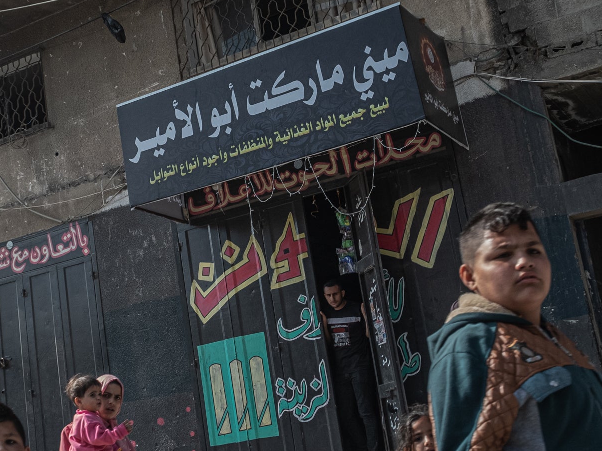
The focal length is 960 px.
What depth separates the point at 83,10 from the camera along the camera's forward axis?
10810 mm

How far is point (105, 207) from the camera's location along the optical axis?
10.4m

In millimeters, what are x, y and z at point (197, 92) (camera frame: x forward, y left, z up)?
(8862, 969, 1233)

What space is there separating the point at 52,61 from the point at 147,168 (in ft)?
9.13

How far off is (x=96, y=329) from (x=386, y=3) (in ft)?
15.0

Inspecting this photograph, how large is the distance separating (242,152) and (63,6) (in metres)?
3.68

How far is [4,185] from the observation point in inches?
436

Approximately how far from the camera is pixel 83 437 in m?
5.09

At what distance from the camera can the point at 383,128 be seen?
308 inches

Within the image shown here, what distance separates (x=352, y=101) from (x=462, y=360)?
5.93 m

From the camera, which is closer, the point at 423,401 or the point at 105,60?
the point at 423,401

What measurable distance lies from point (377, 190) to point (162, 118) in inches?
84.8

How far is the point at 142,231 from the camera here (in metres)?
10.2

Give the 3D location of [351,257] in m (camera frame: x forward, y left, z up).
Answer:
(9.15, -0.46, -0.30)

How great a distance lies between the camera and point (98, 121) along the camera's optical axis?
10.6 m

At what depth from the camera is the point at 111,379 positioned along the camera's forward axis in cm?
546

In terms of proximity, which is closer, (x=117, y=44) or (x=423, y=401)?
(x=423, y=401)

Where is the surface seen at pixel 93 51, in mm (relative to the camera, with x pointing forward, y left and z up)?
(10748, 2363, 1979)

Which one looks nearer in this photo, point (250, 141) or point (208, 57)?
point (250, 141)

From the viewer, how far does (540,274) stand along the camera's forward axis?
7.93 feet

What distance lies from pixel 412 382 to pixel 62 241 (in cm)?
430
